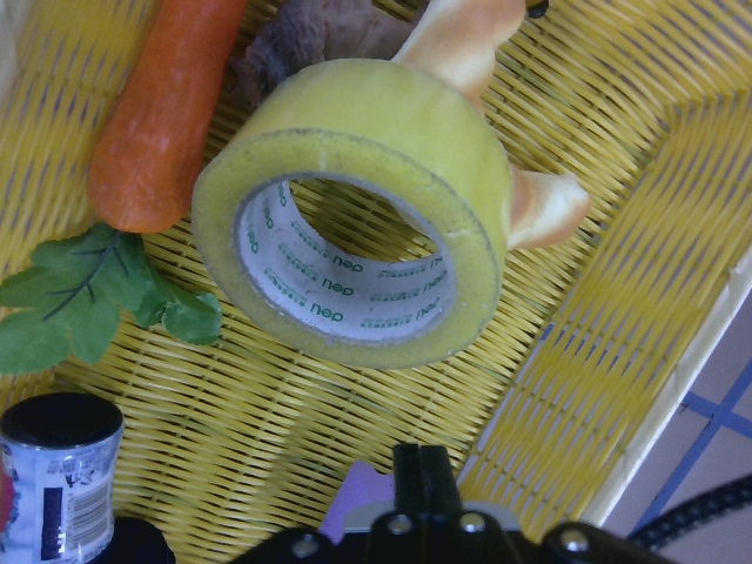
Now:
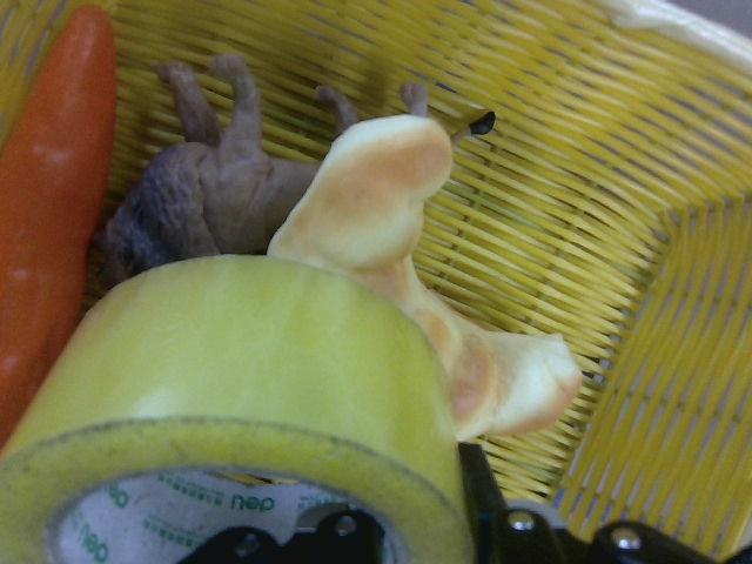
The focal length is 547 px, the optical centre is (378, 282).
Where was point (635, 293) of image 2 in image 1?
[635, 169]
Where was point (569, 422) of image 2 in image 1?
[567, 270]
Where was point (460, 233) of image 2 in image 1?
[505, 99]
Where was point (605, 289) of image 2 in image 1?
[613, 164]
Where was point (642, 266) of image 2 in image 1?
[644, 148]
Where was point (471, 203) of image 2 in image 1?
[518, 76]
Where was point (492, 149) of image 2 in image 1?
[541, 33]
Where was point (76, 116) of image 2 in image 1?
out of view
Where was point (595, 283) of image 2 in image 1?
[605, 157]
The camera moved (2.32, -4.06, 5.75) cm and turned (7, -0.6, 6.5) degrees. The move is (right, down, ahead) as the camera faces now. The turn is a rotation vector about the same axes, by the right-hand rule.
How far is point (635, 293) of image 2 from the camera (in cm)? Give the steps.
In image 1: (635, 169)
Lens distortion: small
Without the rotation = (635, 169) rotated by (-7, 0.6, -6.5) degrees = (626, 209)
Parallax in y = 209 - 293 = -84 px
Pixels from centre = 209 - 282 = -73 px
Depth = (focal length * move down - pixels from centre * move ahead) / parallax = (547 * (-4.06) - (-73) * 5.75) / (-84) = (-2220.82 - (-419.75)) / (-84) = -1801.07 / (-84) = 21.4 cm
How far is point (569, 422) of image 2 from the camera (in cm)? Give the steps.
In image 1: (567, 270)
Lens distortion: small
Without the rotation = (567, 270) rotated by (-7, 0.6, -6.5) degrees = (575, 315)
Parallax in y = 315 - 422 = -107 px
Pixels from centre = 315 - 282 = 33 px
Depth = (focal length * move down - pixels from centre * move ahead) / parallax = (547 * (-4.06) - 33 * 5.75) / (-107) = (-2220.82 - 189.75) / (-107) = -2410.57 / (-107) = 22.5 cm
